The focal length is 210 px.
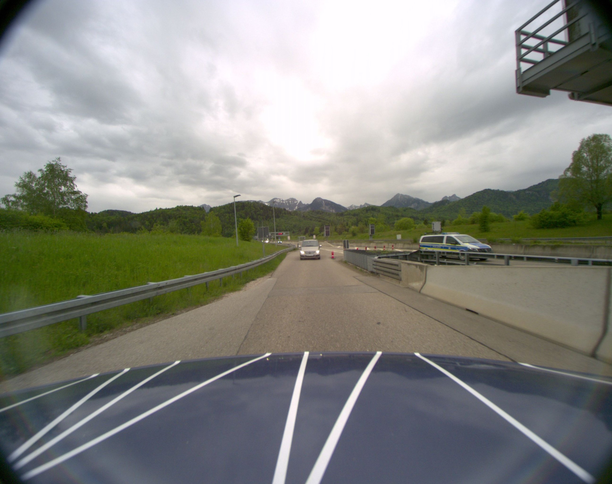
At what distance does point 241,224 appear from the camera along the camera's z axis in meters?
51.2

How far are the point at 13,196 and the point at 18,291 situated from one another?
117ft

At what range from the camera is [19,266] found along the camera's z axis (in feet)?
19.3

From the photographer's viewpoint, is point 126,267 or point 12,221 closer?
point 126,267

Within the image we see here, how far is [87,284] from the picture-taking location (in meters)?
6.03

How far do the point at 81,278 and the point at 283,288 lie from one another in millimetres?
6024

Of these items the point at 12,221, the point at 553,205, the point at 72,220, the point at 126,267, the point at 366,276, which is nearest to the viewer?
the point at 126,267

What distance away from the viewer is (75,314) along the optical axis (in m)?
3.49

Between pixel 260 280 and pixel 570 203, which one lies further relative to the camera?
pixel 570 203

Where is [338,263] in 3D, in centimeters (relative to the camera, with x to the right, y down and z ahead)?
(248, 150, 1717)

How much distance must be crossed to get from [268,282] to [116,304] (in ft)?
19.6

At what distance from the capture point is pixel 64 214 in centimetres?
2928

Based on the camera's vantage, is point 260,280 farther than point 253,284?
Yes

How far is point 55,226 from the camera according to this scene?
1558 cm

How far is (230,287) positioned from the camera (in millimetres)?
8172

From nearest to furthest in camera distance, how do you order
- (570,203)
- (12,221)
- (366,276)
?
(366,276)
(12,221)
(570,203)

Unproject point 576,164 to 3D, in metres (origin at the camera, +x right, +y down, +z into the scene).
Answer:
(42.39, -12.56, 33.80)

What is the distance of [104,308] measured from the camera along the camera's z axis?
3.93 m

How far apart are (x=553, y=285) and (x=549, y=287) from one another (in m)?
0.05

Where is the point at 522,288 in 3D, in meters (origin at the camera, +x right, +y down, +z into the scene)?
(3.63, 0.75, 3.62)

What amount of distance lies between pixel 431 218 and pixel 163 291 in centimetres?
6465

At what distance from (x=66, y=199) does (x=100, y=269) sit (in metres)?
32.4

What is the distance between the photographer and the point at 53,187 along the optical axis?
26201 millimetres
